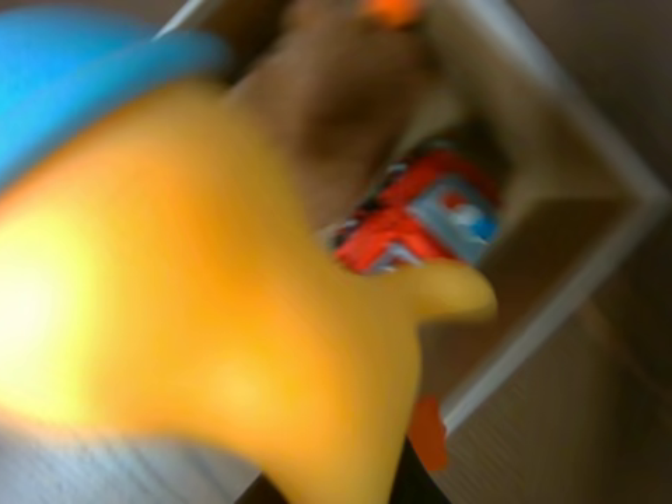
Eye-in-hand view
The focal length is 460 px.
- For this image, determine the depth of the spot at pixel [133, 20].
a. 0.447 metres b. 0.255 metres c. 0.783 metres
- b. 0.255 metres
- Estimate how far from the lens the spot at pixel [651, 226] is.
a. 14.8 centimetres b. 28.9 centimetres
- b. 28.9 centimetres
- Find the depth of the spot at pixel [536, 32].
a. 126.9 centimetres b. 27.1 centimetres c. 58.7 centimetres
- b. 27.1 centimetres
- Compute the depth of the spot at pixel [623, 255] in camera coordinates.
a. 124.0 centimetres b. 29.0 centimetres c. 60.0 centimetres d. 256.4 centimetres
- b. 29.0 centimetres
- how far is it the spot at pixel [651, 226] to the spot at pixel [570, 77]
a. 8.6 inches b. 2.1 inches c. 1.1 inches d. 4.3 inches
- d. 4.3 inches
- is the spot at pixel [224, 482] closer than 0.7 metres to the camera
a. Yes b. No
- a. Yes
